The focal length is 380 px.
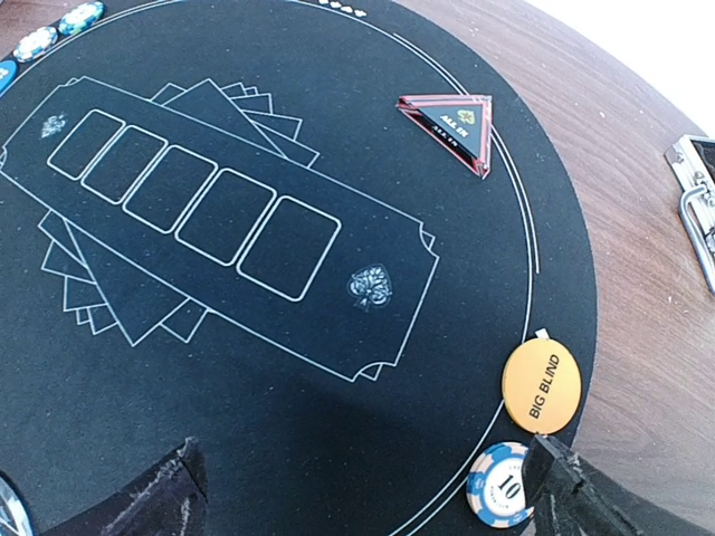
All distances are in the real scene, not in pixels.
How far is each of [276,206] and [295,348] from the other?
6.9 centimetres

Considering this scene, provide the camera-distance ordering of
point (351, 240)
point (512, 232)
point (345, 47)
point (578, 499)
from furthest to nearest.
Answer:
point (345, 47), point (512, 232), point (351, 240), point (578, 499)

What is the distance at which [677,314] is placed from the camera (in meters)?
0.211

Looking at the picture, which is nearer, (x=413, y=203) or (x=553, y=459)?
(x=553, y=459)

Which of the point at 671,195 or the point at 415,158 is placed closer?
the point at 415,158

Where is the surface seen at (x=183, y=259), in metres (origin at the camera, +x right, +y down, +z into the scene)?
(-0.082, -0.003, 0.161)

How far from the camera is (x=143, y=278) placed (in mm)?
153

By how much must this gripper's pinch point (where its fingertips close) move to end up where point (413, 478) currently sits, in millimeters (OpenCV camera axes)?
(20, 37, 52)

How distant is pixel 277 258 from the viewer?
17.0 centimetres

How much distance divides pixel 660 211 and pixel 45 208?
0.431 meters

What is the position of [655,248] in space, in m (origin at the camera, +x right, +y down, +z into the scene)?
(0.222, -0.013, 0.229)

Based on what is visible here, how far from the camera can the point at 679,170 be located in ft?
0.880

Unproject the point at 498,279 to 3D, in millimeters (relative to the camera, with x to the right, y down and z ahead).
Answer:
(70, 8, 187)

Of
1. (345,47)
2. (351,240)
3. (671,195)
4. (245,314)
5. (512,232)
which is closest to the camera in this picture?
(245,314)

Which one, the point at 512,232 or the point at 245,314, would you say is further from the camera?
the point at 512,232

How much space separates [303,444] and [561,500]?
102mm

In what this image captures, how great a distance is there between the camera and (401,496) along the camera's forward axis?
0.140 m

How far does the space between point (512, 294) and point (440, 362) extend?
0.180ft

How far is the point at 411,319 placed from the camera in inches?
6.73

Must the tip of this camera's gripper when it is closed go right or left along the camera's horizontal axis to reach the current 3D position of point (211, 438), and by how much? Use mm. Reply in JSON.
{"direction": "left", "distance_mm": 63}

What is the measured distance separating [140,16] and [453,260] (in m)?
0.296

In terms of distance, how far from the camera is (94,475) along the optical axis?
0.383 ft

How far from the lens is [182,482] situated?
0.254 ft

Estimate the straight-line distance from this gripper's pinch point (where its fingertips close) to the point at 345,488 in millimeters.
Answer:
60

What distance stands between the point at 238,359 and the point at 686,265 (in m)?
0.330

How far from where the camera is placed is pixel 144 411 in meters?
0.133

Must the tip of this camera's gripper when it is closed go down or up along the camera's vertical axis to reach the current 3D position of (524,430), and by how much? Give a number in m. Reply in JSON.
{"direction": "down", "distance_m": 0.025}
